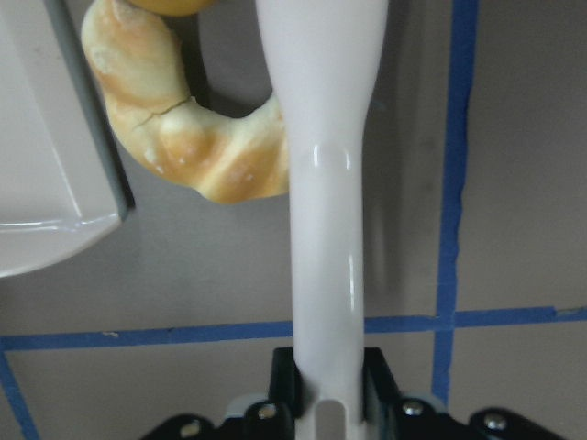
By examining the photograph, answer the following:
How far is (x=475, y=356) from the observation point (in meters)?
0.23

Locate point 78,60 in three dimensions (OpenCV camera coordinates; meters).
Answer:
(-0.088, -0.065, 0.172)

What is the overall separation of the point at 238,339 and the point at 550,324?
161mm

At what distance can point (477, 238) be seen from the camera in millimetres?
200

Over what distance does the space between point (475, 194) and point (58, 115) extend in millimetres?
184

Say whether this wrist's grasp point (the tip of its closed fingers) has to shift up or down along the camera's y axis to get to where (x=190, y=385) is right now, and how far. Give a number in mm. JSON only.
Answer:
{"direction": "down", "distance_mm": 33}

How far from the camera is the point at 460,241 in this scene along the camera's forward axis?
20.0 cm

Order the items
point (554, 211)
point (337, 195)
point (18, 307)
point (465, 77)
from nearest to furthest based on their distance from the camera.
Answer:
point (337, 195), point (465, 77), point (554, 211), point (18, 307)

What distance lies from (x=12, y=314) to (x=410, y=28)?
23.5cm

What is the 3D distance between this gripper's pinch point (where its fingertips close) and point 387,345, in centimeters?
7.3

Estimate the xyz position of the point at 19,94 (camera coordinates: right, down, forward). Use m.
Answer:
(-0.114, -0.053, 0.176)

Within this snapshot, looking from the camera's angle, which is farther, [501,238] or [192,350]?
[192,350]

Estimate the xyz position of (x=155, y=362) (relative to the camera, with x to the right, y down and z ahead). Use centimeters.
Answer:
(-7.5, 7.7, 23.1)

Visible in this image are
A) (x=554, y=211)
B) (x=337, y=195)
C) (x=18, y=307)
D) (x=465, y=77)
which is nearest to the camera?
(x=337, y=195)

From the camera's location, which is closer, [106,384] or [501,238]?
[501,238]

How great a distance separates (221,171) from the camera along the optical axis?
16.6 cm

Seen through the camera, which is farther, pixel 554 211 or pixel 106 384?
pixel 106 384

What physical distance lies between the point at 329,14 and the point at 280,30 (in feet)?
0.05

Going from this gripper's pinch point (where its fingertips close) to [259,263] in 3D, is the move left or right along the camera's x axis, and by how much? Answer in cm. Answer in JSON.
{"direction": "left", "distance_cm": 2.9}

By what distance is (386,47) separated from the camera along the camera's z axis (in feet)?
0.55

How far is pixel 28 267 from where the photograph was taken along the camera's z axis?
20.1 centimetres

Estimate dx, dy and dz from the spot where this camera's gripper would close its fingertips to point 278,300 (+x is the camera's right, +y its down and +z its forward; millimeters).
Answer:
(-20, -18, 54)

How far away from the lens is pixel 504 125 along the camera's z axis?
0.18 meters

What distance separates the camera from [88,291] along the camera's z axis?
0.703 ft

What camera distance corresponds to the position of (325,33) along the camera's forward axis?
12.3cm

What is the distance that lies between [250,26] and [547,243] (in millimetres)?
165

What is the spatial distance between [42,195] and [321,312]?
0.14 m
